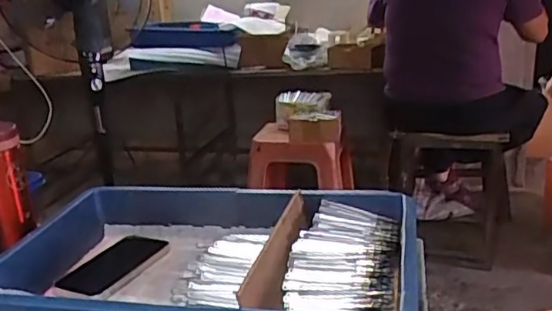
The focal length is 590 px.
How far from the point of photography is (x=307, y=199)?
705 mm

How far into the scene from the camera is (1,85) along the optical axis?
209.3 cm

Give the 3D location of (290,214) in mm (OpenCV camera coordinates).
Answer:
(16, 67, 662)

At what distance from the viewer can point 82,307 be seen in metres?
0.499

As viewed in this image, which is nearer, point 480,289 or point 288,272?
point 288,272

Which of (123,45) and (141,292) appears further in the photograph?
(123,45)

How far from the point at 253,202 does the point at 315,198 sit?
0.080 metres

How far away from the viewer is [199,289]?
0.606m

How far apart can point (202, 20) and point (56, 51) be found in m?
0.497

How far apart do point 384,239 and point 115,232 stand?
362mm

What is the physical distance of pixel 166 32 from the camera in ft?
6.666

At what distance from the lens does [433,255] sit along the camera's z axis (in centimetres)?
180.4

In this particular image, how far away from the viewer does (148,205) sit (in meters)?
0.768

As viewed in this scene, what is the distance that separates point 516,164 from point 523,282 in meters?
0.541

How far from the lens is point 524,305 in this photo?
161.6 centimetres

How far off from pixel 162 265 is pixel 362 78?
4.188ft

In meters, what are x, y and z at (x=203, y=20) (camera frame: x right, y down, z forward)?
(-0.249, -0.462, 2.025)

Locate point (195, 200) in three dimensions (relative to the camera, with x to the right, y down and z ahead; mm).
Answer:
(-105, 58, 751)

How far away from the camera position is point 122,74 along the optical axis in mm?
2040

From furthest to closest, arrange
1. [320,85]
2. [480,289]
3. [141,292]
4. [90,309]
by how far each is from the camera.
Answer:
[320,85] → [480,289] → [141,292] → [90,309]

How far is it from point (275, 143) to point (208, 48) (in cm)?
44.4

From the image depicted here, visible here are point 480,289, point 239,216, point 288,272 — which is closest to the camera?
point 288,272

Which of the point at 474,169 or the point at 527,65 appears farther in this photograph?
the point at 474,169
